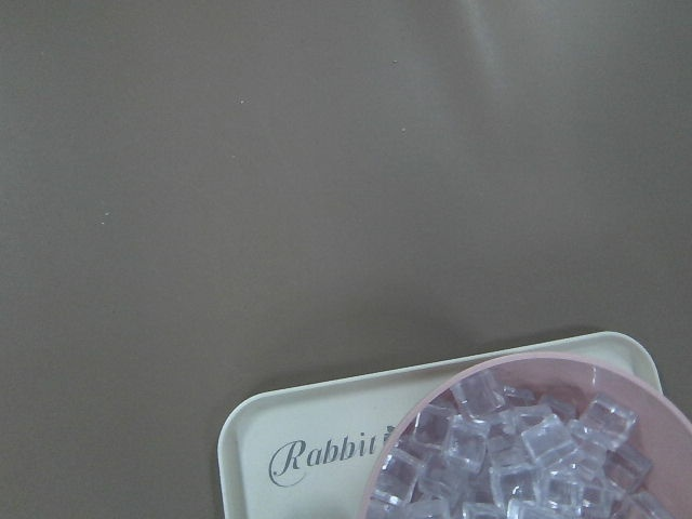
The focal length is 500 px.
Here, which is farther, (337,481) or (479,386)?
(337,481)

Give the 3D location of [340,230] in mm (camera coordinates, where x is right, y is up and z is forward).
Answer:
(-4, 23, 371)

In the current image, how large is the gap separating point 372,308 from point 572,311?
15.0 centimetres

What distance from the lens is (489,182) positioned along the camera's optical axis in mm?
387

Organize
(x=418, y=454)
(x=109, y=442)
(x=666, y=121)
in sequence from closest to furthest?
(x=418, y=454)
(x=109, y=442)
(x=666, y=121)

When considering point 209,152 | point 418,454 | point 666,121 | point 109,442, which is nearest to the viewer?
point 418,454

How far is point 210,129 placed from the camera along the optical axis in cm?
37.7

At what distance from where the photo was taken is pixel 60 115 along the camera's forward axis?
1.212 ft

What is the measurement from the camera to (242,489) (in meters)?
0.330

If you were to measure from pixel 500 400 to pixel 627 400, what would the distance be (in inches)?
2.91

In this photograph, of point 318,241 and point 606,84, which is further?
point 606,84

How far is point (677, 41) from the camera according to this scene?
424mm

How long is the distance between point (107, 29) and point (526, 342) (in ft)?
1.296

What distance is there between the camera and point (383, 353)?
0.357m

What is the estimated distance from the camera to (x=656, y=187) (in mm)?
398

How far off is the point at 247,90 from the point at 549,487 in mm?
338

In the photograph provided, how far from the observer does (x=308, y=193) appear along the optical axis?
1.228 feet

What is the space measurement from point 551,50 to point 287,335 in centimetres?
31.5

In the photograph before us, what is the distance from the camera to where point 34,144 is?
14.34 inches

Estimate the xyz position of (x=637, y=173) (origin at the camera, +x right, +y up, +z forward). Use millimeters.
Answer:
(232, 70, 399)

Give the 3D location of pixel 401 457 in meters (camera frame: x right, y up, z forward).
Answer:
(0.031, -0.108, 0.275)

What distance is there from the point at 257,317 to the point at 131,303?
3.46 inches

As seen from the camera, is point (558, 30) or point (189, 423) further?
point (558, 30)
